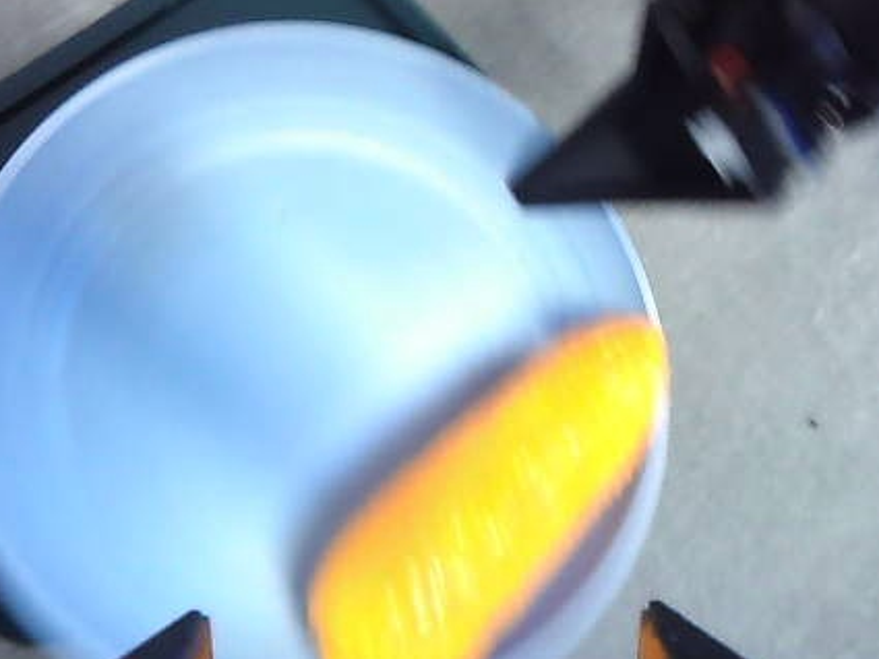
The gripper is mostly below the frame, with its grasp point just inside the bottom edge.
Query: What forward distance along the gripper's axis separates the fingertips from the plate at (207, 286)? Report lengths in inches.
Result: 7.4 in.
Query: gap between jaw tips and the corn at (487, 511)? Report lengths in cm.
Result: 14.5 cm.
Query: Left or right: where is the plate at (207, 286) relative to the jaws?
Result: Left.
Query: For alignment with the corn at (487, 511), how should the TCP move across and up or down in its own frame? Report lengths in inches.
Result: Right 0.6 in and down 2.0 in.
